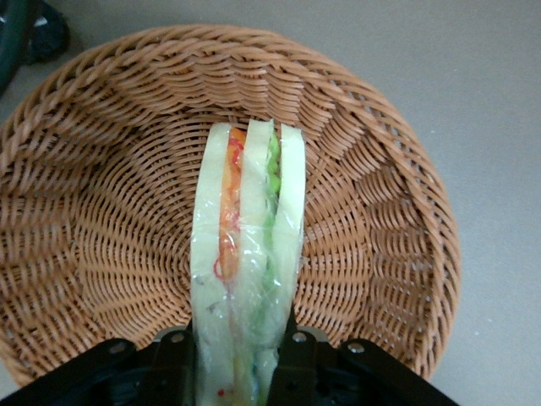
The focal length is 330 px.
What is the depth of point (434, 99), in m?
0.22
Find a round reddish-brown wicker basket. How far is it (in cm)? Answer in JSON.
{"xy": [93, 212], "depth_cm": 23.0}
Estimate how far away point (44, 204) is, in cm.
21.4
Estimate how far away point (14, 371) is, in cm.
21.3
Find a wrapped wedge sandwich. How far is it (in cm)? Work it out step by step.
Pixel: (244, 270)
Edge pixels: (190, 260), (298, 265)
Span in pixels = √((298 - 190)² + (265 - 260)²) = 108 px
Actual span ≈ 4.3 cm
Depth = focal length × actual span / span in pixels = 330 × 4.3 / 108 = 13.1 cm
